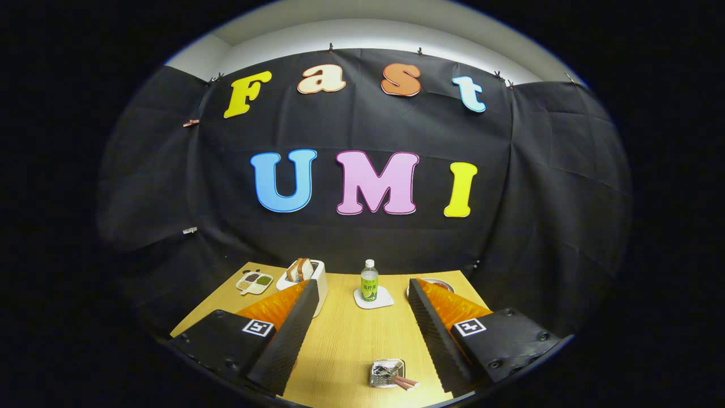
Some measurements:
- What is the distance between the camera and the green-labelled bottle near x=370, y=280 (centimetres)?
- About 60.4 cm.
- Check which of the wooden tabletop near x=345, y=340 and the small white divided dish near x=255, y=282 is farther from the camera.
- The small white divided dish.
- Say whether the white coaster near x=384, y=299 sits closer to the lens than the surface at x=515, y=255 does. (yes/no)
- Yes.
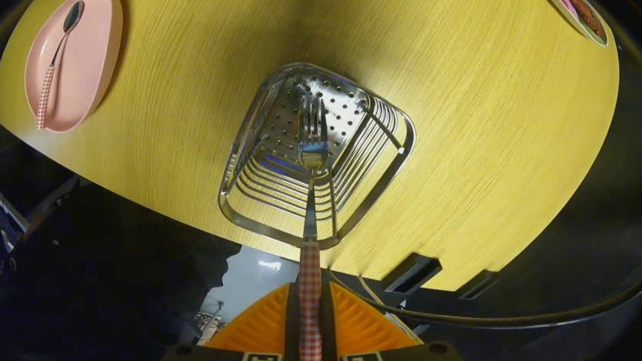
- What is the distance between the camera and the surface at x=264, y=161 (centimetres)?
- About 22.1 cm.
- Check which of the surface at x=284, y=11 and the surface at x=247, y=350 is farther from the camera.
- The surface at x=284, y=11.
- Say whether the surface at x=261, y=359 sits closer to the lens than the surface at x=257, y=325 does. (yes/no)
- Yes.
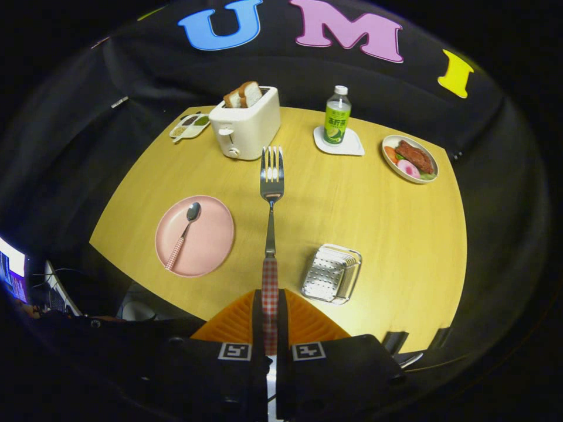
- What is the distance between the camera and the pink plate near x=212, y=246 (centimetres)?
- About 39.7 cm.
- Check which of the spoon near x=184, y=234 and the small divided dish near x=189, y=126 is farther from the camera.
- The small divided dish.
